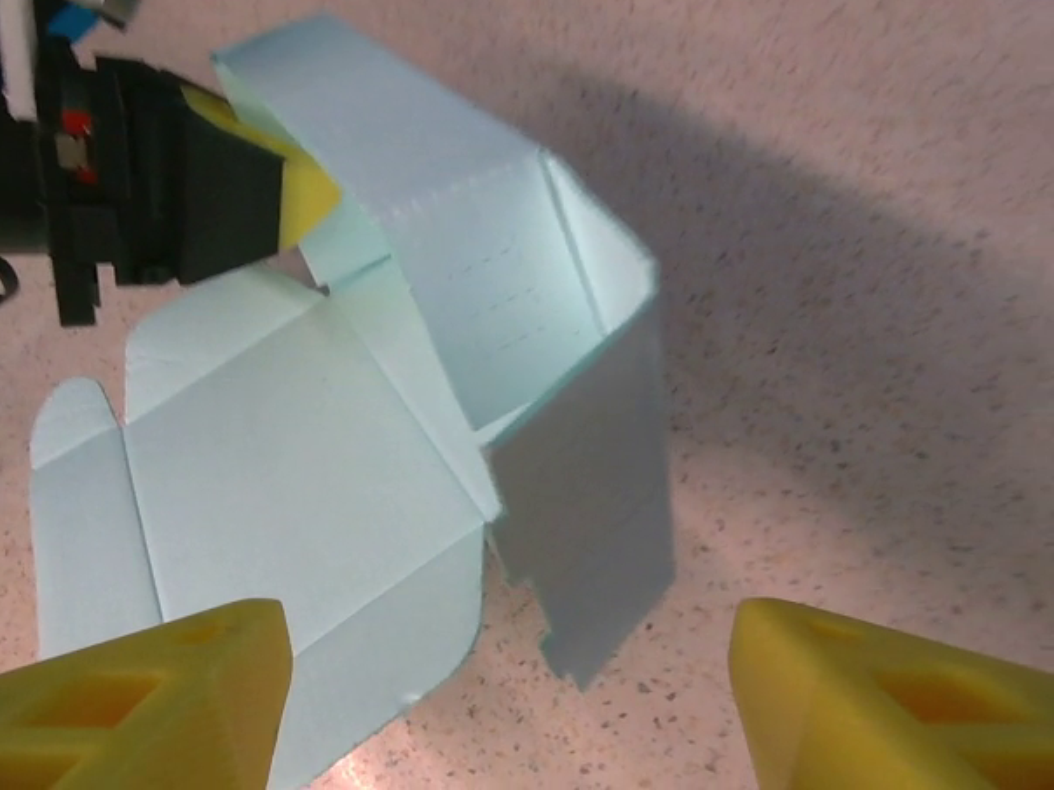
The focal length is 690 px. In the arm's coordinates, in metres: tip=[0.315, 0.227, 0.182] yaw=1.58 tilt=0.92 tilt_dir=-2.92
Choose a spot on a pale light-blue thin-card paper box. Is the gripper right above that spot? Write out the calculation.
Pale light-blue thin-card paper box: pixel (318, 454)
Going straight down, the gripper lands at: (598, 655)
Error right in the picture: about -0.099 m
Error up in the picture: about 0.070 m
Picture right, in the arm's axes = (cos(yaw), sin(yaw)) = (cos(1.58), sin(1.58)) = (-0.009, 1.000)
Picture up, in the arm's axes = (-sin(yaw), cos(yaw)) = (-1.000, -0.009)
Move = error right * picture right + error up * picture up = -0.099 * (-0.009, 1.000) + 0.070 * (-1.000, -0.009) = (-0.069, -0.100) m
Target = tip + move = (0.315, 0.227) + (-0.069, -0.100) = (0.246, 0.127) m
Length of the move = sqrt((-0.069)^2 + (-0.100)^2) = 0.121 m
Lined up (within 0.02 m)? 0.121 >= 0.02, so no
